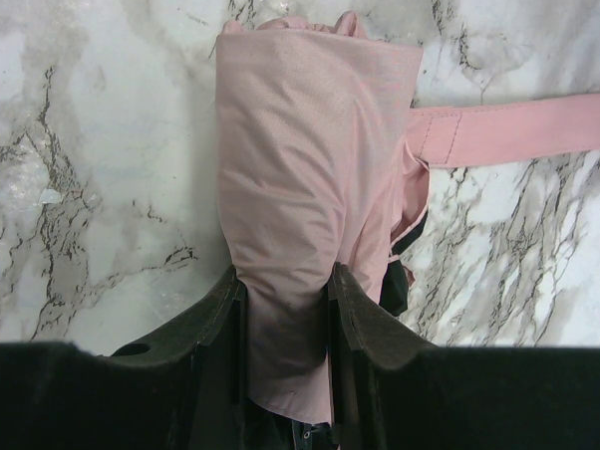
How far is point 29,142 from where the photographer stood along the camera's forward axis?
135 millimetres

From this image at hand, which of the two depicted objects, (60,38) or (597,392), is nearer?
(597,392)

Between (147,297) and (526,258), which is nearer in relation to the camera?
(147,297)

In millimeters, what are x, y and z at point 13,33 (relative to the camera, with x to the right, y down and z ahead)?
(-92, -61, 125)

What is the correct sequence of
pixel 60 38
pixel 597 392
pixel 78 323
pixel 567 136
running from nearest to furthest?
pixel 597 392, pixel 60 38, pixel 78 323, pixel 567 136

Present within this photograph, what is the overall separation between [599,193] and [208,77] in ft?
0.733

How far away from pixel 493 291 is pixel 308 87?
17.1 cm

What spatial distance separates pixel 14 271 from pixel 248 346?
9.7cm

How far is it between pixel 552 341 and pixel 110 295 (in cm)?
25.7

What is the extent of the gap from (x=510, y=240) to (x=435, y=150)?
0.263 feet

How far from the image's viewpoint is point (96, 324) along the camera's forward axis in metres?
0.158

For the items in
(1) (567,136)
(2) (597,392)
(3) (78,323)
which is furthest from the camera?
(1) (567,136)

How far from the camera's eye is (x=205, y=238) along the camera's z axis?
162mm

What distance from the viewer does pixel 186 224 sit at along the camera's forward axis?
158 mm

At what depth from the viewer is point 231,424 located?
0.087 meters

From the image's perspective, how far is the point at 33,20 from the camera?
0.126 meters

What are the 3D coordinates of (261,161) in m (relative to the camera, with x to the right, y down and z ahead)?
(-0.011, -0.018, 0.110)

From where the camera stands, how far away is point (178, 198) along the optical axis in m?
0.154

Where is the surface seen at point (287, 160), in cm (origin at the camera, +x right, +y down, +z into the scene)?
(-0.3, -1.8, 10.8)

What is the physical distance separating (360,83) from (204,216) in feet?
0.271

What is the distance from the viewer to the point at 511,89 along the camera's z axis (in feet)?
0.604

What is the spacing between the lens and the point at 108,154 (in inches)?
5.61

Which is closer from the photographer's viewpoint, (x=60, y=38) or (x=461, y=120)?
(x=60, y=38)
